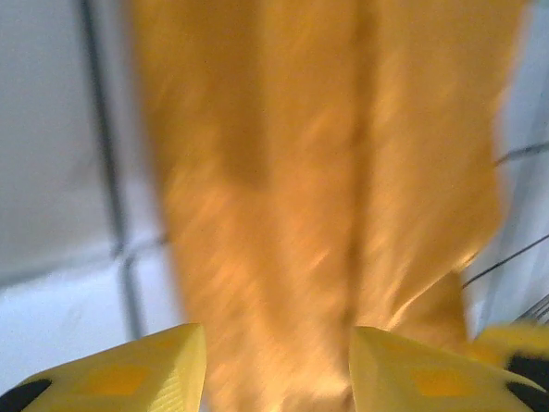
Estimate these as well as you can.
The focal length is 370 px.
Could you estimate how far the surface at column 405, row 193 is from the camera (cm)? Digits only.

19.5

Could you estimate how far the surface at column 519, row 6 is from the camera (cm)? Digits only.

20.1

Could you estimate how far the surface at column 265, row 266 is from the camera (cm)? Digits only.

15.2

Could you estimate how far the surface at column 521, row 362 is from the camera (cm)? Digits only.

21.0

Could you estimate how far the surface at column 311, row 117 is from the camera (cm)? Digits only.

13.8

